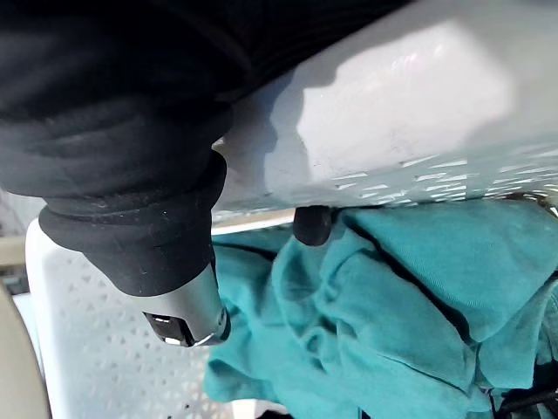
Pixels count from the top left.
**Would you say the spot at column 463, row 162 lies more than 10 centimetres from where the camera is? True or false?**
False.

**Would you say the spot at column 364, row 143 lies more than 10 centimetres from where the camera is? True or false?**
False.

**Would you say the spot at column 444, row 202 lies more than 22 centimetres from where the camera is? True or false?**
False.

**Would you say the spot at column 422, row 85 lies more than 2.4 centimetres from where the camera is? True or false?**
True.

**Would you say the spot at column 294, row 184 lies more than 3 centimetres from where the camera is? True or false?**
True.

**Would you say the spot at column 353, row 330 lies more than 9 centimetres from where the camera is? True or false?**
True.

